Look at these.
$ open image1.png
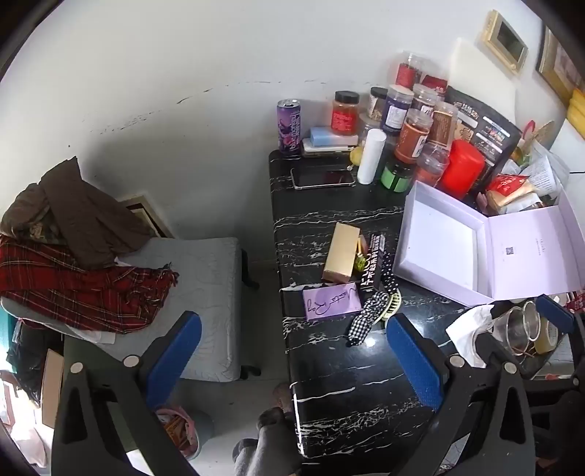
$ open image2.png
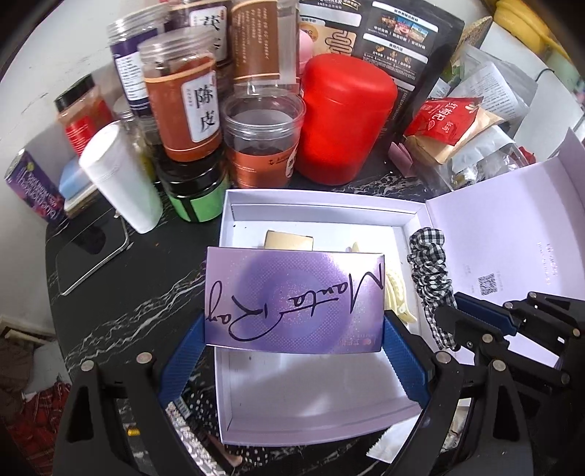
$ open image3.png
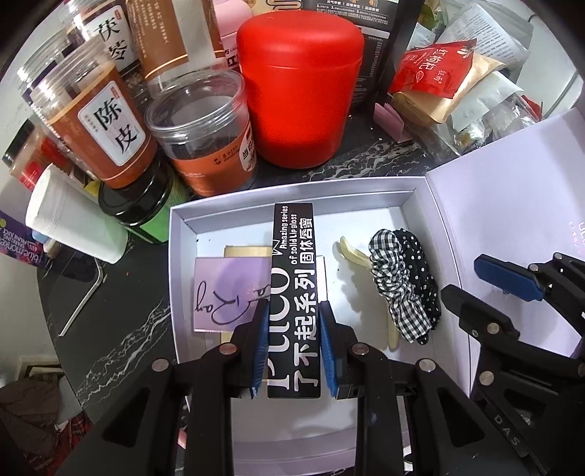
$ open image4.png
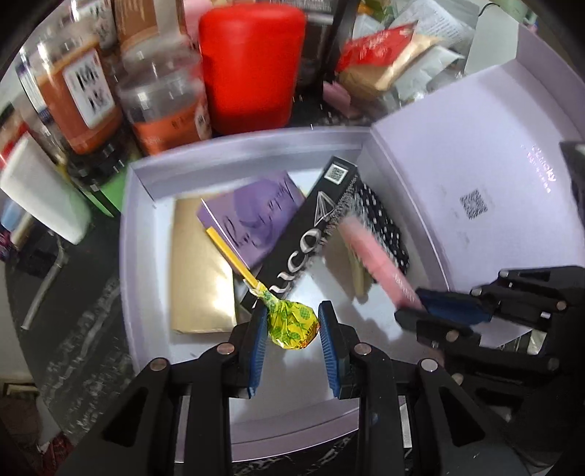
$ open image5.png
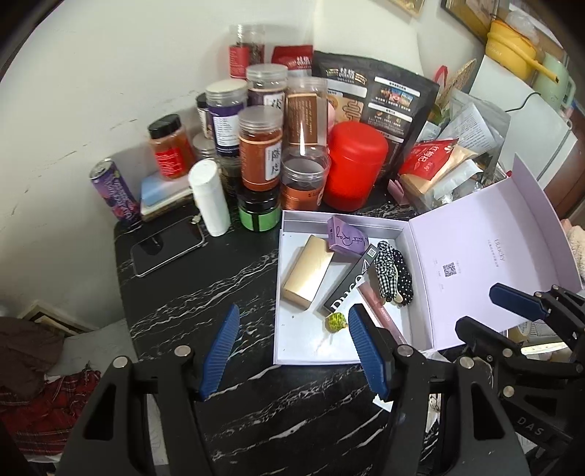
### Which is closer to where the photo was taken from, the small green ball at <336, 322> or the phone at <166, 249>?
the small green ball

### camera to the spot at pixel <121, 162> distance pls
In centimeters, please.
31.1 cm

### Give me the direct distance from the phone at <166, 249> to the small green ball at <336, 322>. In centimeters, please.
30.8 cm

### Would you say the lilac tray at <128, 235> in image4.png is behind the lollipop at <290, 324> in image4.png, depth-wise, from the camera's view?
yes

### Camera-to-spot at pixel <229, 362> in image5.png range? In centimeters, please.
28.0 cm

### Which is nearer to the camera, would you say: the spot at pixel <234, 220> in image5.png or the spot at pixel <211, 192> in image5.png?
the spot at pixel <211, 192> in image5.png

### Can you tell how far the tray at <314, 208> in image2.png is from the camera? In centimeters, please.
23.4 cm

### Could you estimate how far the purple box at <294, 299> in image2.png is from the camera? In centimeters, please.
10.1 cm

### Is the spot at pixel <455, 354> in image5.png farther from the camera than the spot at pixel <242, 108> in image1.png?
no

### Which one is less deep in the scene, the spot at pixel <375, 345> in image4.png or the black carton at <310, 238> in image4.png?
the black carton at <310, 238> in image4.png

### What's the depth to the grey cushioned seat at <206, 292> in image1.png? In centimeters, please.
66.4 cm

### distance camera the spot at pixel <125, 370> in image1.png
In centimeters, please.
5.7 cm

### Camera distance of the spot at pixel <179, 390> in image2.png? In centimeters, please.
6.8 cm

